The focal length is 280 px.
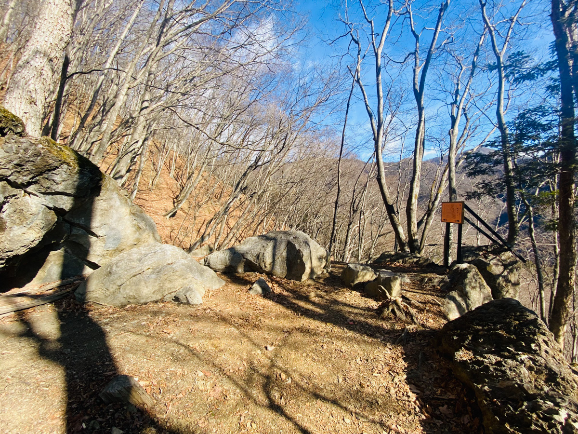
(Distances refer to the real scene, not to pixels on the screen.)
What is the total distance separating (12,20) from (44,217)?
10.7 metres

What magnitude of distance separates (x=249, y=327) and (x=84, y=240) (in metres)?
3.10

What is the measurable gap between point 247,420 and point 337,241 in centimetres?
1588

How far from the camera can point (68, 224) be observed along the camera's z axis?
432 cm

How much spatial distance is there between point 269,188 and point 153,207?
4664 millimetres

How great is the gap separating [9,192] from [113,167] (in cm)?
423

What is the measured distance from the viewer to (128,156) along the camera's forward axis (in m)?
6.63

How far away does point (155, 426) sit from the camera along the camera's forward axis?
2186 mm

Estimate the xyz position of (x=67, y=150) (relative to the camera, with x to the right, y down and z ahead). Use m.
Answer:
(-3.26, -0.97, 4.07)

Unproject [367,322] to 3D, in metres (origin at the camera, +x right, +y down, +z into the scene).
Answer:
(1.15, 1.56, 4.08)

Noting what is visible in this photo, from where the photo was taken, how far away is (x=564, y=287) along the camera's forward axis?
618 cm

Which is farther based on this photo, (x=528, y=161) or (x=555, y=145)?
(x=528, y=161)

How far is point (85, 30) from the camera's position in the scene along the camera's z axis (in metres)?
7.22

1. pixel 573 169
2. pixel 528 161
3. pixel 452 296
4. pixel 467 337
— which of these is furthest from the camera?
pixel 528 161

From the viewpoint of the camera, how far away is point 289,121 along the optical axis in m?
8.56

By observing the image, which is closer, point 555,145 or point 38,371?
point 38,371

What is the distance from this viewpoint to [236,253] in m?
5.59

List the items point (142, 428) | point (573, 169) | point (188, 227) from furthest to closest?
point (188, 227) > point (573, 169) > point (142, 428)

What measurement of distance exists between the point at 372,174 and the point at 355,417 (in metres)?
12.5

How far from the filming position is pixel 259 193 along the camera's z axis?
31.4 ft

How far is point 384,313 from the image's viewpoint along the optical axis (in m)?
4.19

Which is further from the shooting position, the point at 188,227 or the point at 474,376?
the point at 188,227

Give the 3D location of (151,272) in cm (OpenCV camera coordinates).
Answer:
(-204, 82, 413)
